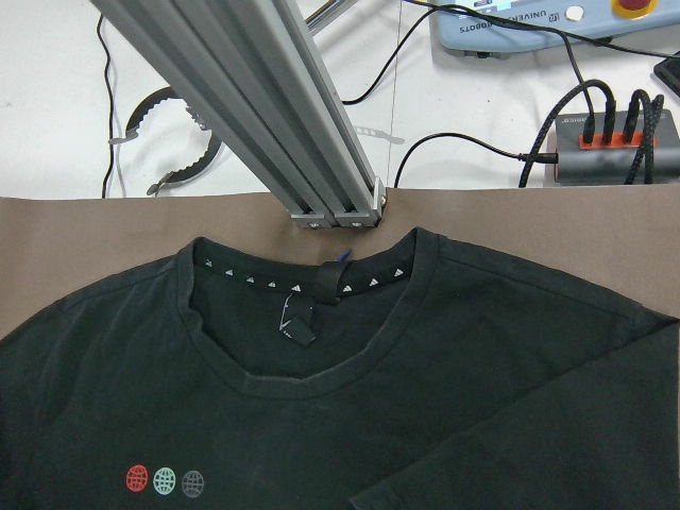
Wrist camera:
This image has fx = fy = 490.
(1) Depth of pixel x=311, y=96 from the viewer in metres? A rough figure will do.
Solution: About 0.22 m.
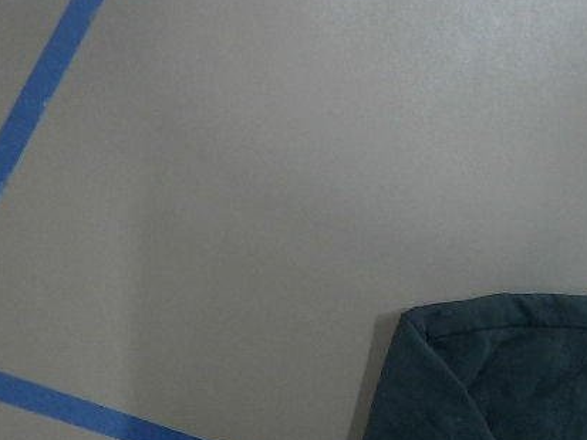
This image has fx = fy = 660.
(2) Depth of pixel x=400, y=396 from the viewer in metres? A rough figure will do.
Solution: About 0.29 m.
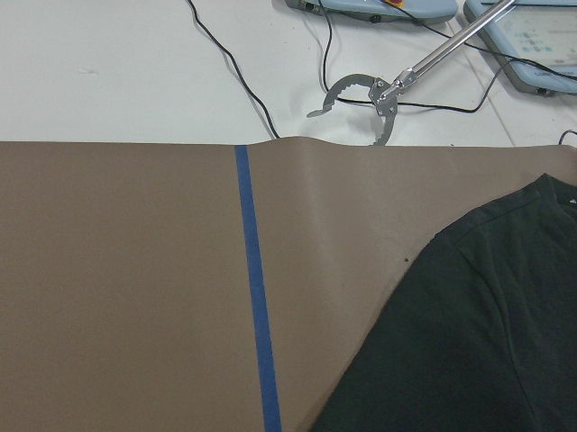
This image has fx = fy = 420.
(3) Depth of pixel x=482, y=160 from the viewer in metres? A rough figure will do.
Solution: About 0.41 m.
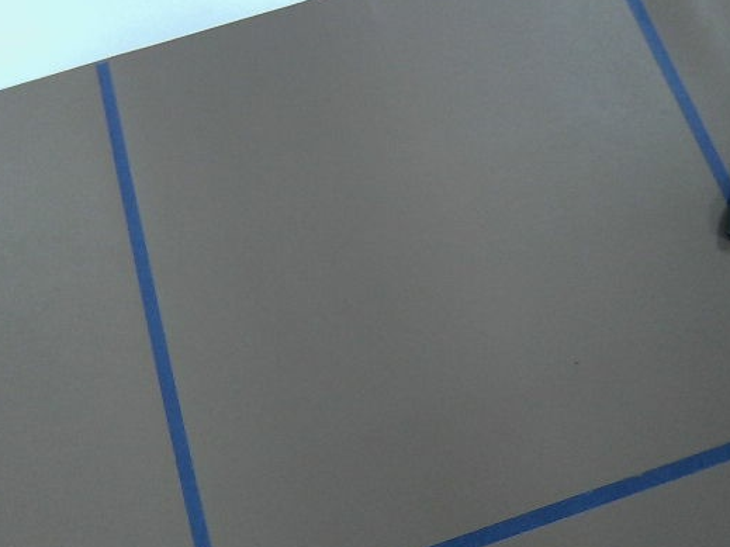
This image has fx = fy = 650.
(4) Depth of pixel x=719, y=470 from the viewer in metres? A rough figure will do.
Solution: About 0.40 m.
